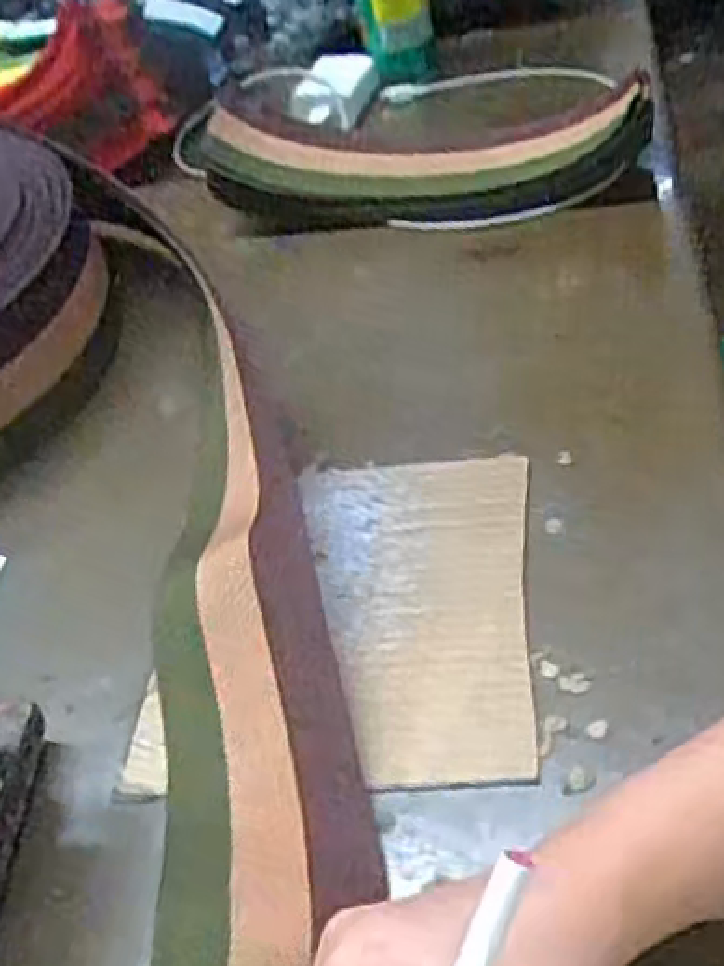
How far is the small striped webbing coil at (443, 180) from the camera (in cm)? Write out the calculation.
Edge pixels: (182, 160), (649, 141)
Actual size ~ 28.6 cm
Size in pixels = sqrt((649 - 182)**2 + (160 - 141)**2) = 467 px
Focal length ~ 1130 px
Distance from the camera = focal length * actual size / size in pixels = 1130 * 28.6 / 467 = 69.2 cm
